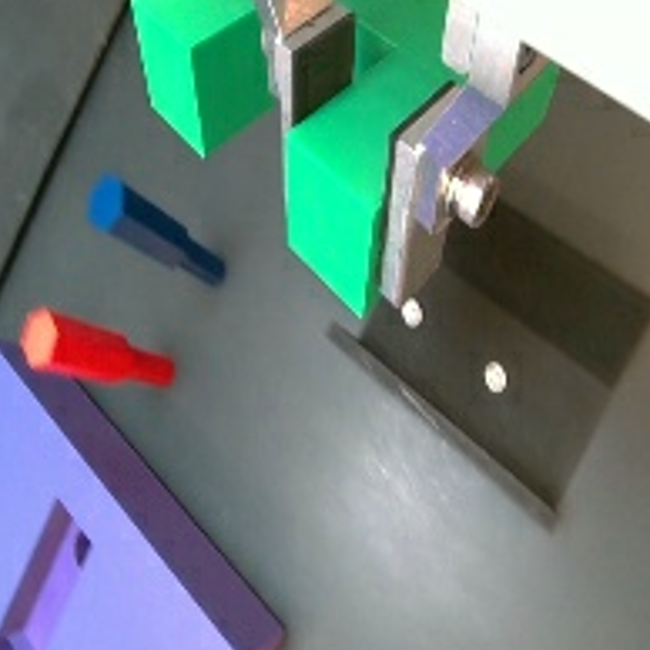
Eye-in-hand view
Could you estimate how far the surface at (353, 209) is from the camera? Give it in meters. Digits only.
0.131
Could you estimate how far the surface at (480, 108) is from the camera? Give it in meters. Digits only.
0.112
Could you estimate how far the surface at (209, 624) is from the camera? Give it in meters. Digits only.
0.254
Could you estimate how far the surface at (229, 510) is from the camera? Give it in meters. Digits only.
0.318
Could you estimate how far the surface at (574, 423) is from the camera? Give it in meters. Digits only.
0.253
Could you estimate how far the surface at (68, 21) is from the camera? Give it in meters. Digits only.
0.390
